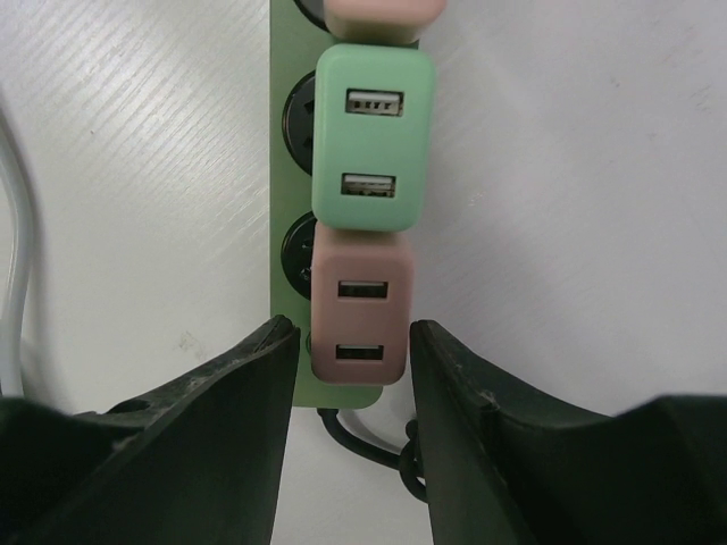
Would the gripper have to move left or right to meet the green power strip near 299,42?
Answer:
My answer: left.
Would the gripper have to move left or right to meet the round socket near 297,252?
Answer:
My answer: left.
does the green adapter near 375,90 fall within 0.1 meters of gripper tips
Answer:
Yes.
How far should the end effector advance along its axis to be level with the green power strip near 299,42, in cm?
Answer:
Close to 5.3 centimeters.
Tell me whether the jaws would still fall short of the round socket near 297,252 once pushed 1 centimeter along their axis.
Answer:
Yes.
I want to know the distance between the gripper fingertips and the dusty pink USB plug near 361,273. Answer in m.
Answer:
I'd put it at 0.044 meters.
